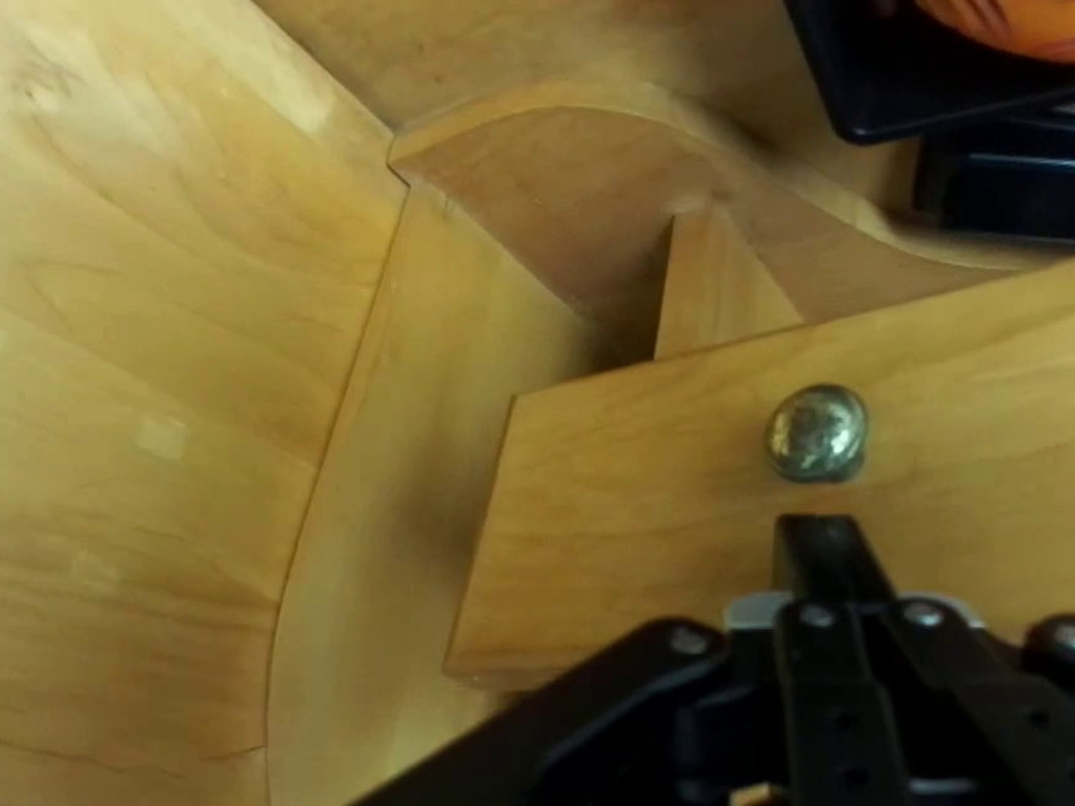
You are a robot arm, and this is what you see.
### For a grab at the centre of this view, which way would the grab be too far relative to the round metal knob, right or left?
Left

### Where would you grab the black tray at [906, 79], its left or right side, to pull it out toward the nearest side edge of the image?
Right

